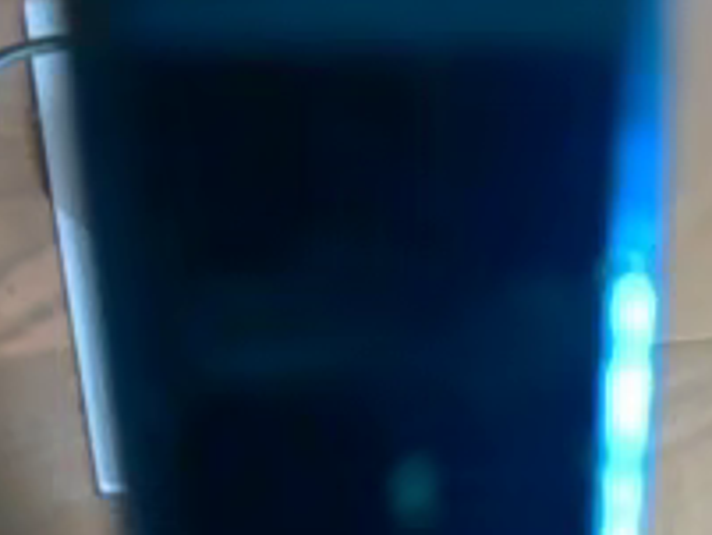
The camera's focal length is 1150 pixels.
What's the range from the camera to the surface at (x=699, y=100)? (Unit: cm) Just the number. 83.5
What's the range from the camera to the surface at (x=47, y=62)? (Unit: cm) Just the number. 48.8
What's the range from the camera to the surface at (x=86, y=313)? (Unit: cm) Just the number. 48.7
What's the range from the camera to the surface at (x=26, y=483)? (Unit: cm) Just the number. 43.3
